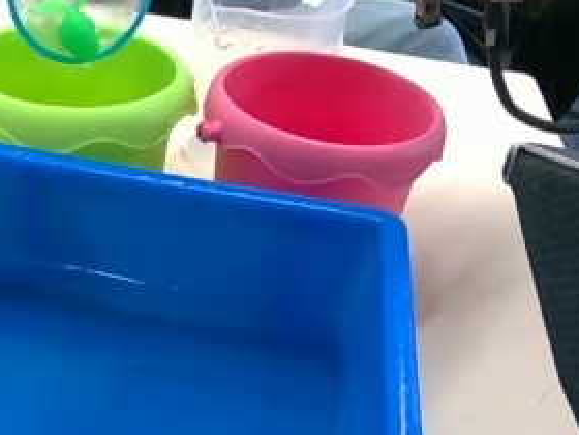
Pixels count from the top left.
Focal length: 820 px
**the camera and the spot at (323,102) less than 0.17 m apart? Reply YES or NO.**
NO

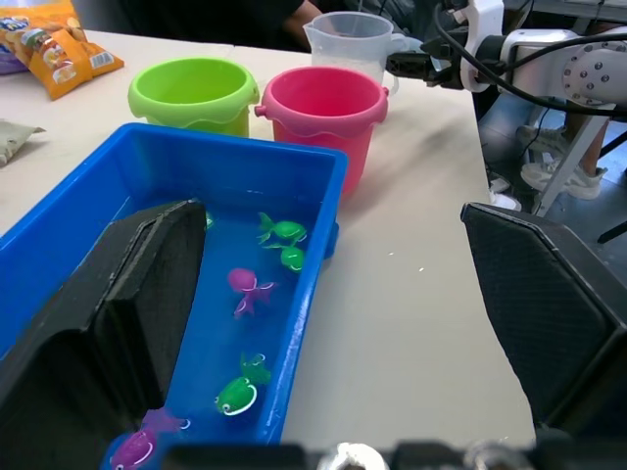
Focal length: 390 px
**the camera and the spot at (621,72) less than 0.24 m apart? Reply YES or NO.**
NO

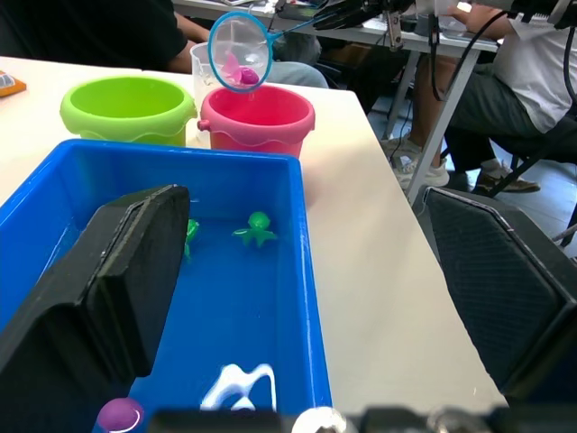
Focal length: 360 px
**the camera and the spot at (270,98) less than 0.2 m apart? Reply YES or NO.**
NO

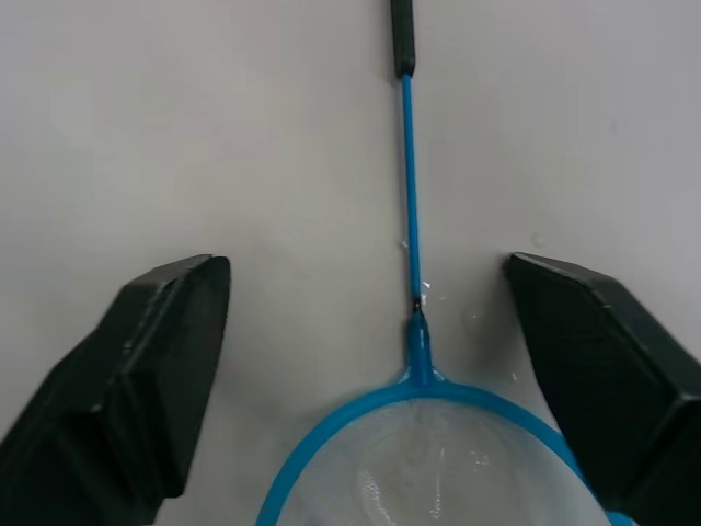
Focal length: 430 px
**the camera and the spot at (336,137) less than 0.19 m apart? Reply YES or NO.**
YES

